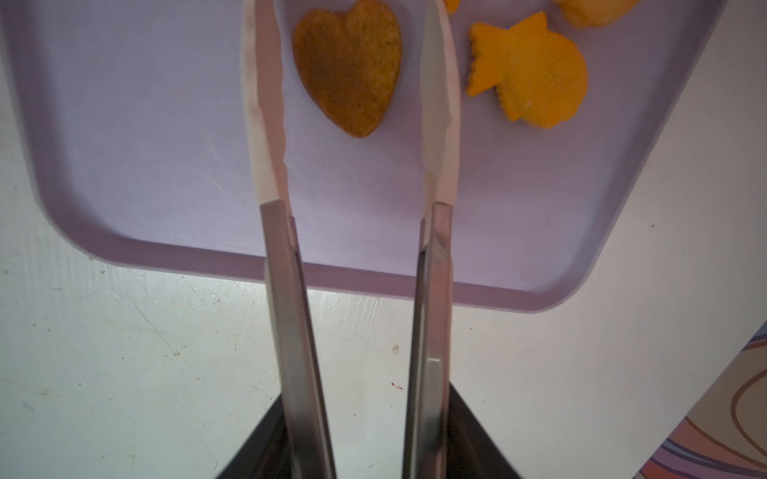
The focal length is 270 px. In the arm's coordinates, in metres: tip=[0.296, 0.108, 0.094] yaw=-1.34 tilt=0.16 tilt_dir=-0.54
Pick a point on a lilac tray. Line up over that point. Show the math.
Lilac tray: pixel (126, 72)
Going straight down, the gripper lands at: (360, 279)
Gap right in the picture ≈ -0.107 m
Gap up in the picture ≈ 0.104 m
Picture right, in the arm's axes = (cos(yaw), sin(yaw)) = (cos(-1.34), sin(-1.34)) = (0.229, -0.973)
Picture up, in the arm's axes = (-sin(yaw), cos(yaw)) = (0.973, 0.229)
Move = gap right * picture right + gap up * picture up = -0.107 * (0.229, -0.973) + 0.104 * (0.973, 0.229) = (0.077, 0.128) m
Goal = tip + move = (0.296, 0.108) + (0.077, 0.128) = (0.373, 0.236) m
Length of the move = sqrt(0.077^2 + 0.128^2) = 0.149 m
Lined up already (within 0.02 m)? 0.149 >= 0.02, so no
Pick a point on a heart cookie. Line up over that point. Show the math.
Heart cookie: pixel (347, 47)
Going straight down, the gripper lands at: (360, 279)
Gap right in the picture ≈ -0.005 m
Gap up in the picture ≈ 0.115 m
Picture right, in the arm's axes = (cos(yaw), sin(yaw)) = (cos(-1.34), sin(-1.34)) = (0.229, -0.973)
Picture up, in the arm's axes = (-sin(yaw), cos(yaw)) = (0.973, 0.229)
Move = gap right * picture right + gap up * picture up = -0.005 * (0.229, -0.973) + 0.115 * (0.973, 0.229) = (0.111, 0.031) m
Goal = tip + move = (0.296, 0.108) + (0.111, 0.031) = (0.407, 0.139) m
Length of the move = sqrt(0.111^2 + 0.031^2) = 0.115 m
Lined up already (within 0.02 m)? 0.115 >= 0.02, so no
